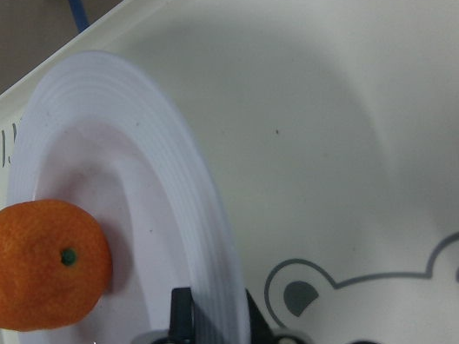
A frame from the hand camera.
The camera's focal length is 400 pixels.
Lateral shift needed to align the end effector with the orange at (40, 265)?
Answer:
left: 79 mm
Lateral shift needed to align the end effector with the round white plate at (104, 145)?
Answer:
left: 51 mm
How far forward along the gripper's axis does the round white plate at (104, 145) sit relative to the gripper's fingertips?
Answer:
48 mm
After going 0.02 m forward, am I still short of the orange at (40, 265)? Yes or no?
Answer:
yes
